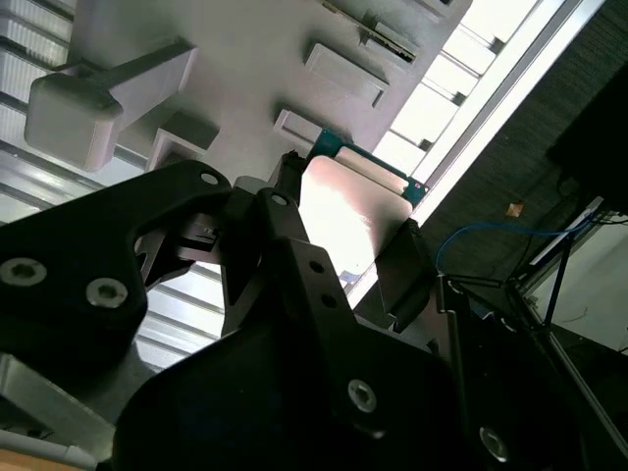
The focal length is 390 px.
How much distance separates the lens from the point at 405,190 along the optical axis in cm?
15.4

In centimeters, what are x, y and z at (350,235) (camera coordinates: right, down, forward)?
(1.5, 0.1, 15.3)

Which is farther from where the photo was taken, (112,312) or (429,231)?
(429,231)

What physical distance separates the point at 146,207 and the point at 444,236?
1.32 m

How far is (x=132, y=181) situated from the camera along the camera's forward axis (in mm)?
95

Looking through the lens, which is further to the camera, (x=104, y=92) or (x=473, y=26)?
(x=473, y=26)

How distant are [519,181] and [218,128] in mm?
1154

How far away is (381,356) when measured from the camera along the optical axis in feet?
0.27

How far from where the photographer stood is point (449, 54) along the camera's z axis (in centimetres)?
26.0

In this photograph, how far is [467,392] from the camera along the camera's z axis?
3.02 inches

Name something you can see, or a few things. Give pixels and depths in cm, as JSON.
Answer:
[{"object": "cpu", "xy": [345, 210], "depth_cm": 14.9}]

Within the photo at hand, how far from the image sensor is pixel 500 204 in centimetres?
124.0

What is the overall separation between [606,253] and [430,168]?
1181 mm

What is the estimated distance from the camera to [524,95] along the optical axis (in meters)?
0.27

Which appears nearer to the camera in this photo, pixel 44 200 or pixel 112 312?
pixel 112 312

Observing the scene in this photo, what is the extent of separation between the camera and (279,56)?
0.841ft

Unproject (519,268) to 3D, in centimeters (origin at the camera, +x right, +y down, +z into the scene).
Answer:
(71.7, 12.5, 133.9)

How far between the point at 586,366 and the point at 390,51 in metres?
1.84
